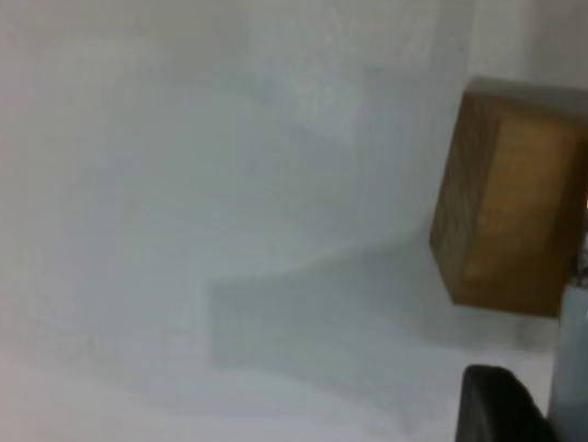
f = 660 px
From where the camera stands, is point (275, 413) or point (540, 188) closer?
Point (540, 188).
camera to the blue spoon at (587, 343) distance pls
Roughly is fine. Write numbers in words.
Ten centimetres.
Which would the camera see as farther away: point (112, 432) or point (200, 161)?
Point (112, 432).
